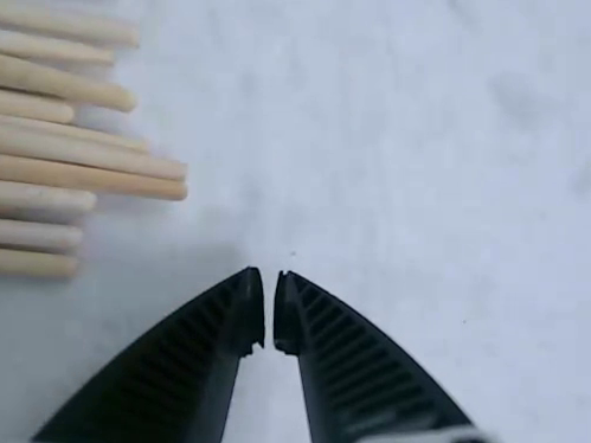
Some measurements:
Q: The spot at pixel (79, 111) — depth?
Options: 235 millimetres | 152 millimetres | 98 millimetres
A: 152 millimetres
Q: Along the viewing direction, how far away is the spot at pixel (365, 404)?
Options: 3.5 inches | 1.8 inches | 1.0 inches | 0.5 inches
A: 3.5 inches
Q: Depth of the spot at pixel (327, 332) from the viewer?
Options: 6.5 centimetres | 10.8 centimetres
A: 10.8 centimetres
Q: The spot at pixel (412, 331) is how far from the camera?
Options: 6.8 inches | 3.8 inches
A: 6.8 inches
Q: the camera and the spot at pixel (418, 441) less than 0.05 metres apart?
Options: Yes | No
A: No
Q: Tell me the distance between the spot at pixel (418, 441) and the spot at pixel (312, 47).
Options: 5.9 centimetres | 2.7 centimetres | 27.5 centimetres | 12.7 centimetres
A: 12.7 centimetres
